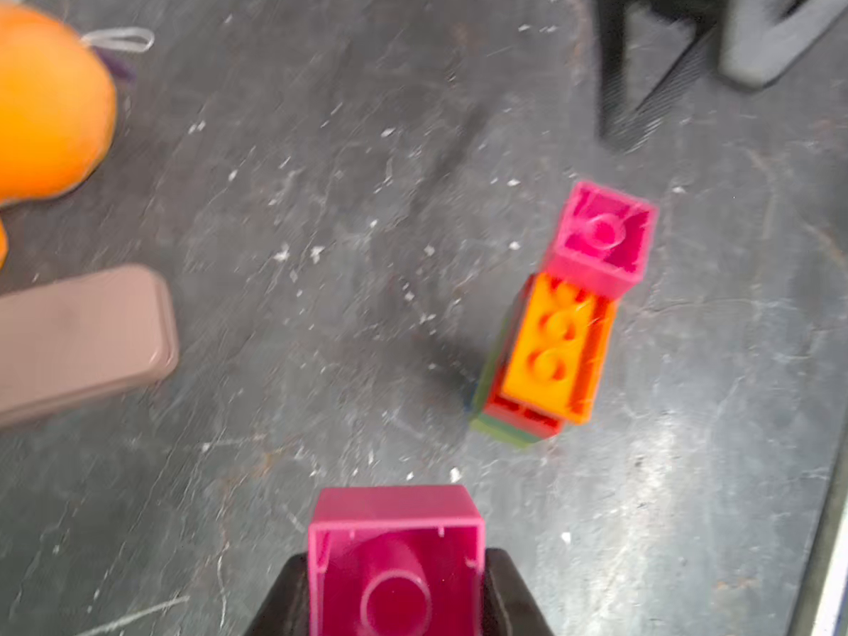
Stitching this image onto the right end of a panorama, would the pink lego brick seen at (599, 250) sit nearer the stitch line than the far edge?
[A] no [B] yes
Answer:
[A] no
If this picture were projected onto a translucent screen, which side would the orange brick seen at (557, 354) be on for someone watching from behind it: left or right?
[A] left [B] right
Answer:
[A] left
